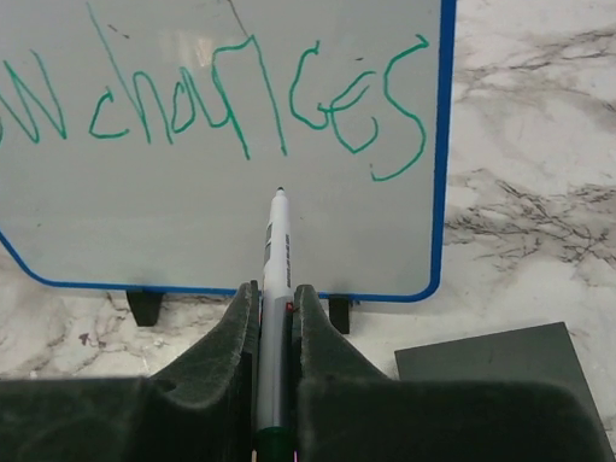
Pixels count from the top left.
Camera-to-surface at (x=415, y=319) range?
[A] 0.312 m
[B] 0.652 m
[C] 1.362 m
A
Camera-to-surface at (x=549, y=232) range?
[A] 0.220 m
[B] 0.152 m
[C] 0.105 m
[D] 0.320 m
D
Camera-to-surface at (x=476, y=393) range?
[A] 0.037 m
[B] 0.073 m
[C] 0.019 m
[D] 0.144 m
A
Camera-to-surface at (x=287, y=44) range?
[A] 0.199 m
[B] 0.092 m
A
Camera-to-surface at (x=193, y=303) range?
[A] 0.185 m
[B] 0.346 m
B
